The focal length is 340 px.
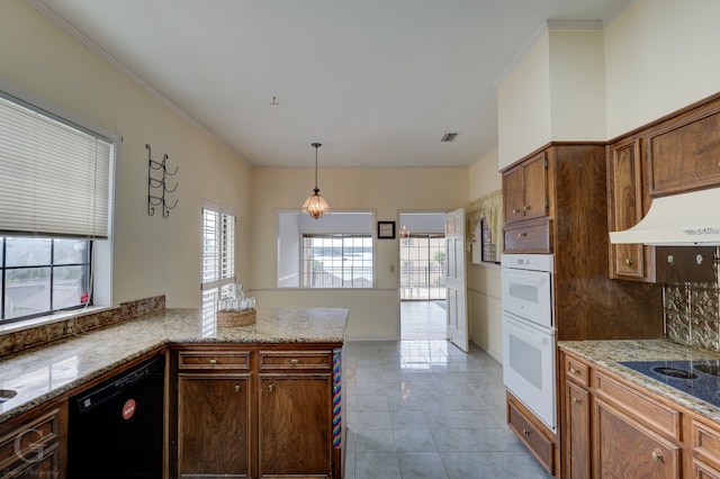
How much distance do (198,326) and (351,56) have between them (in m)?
2.18

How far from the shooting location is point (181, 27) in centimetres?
206

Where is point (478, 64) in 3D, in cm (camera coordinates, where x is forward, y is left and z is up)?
(247, -87, 129)

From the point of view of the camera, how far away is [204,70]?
100 inches

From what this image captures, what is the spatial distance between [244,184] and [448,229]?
3.25 metres

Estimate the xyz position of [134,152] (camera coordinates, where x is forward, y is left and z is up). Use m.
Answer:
(2.64, 1.78, 0.69)

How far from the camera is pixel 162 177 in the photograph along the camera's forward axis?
9.84ft

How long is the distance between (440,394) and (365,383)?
808mm

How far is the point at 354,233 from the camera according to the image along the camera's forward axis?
29.3 feet

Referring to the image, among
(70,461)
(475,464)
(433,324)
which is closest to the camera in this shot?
(70,461)

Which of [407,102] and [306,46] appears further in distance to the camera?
[407,102]

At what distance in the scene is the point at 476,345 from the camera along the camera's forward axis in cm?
511

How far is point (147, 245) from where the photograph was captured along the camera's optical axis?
2789 mm

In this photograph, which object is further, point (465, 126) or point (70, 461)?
point (465, 126)

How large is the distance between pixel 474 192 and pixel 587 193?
330 centimetres

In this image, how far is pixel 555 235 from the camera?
1.99 m

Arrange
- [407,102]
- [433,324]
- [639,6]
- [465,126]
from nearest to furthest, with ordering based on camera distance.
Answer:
1. [639,6]
2. [407,102]
3. [465,126]
4. [433,324]

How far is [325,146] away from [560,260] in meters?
3.21

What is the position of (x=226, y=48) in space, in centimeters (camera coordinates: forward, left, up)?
(228, 90, 129)

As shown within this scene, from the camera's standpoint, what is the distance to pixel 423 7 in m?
1.89

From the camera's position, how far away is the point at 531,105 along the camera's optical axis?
2.24 metres

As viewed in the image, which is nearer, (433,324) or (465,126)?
(465,126)

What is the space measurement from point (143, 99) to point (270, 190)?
8.98ft
